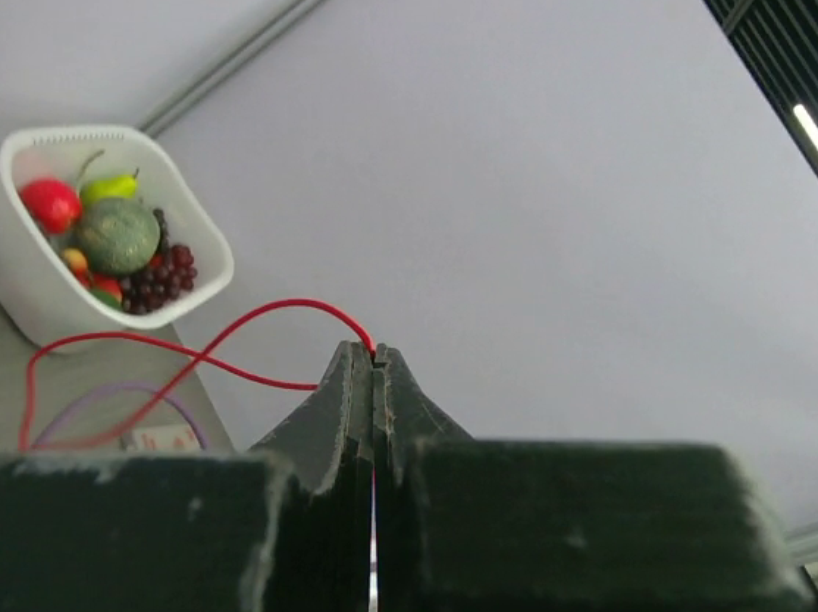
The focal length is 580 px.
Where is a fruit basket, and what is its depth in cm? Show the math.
Pixel: (18, 242)
Edges: (17, 132), (151, 329)
Size in pixels = sqrt((151 - 17)^2 + (329 - 132)^2) = 238 px
Physical size: about 28.4 cm
Depth = focal length * physical size / size in pixels = 580 * 28.4 / 238 = 69.2 cm
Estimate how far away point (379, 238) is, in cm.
90.1
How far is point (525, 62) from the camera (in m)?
0.805
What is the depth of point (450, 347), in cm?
87.4
